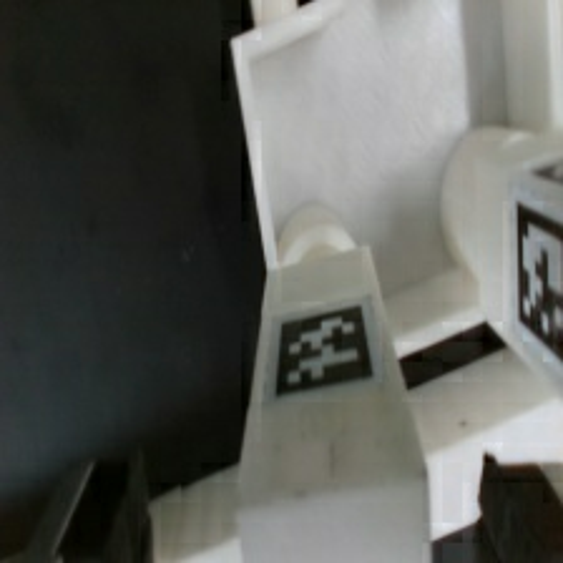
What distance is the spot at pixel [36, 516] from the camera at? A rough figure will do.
I'd say 7 inches.
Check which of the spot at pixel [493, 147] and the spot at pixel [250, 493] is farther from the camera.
I think the spot at pixel [493, 147].
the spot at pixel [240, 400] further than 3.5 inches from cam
Yes.
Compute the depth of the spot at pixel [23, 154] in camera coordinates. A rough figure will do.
I'd estimate 6 inches.
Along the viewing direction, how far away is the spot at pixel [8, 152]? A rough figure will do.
That's 6 inches.
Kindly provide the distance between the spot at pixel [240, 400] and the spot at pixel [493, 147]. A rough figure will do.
Straight line: 4 inches.
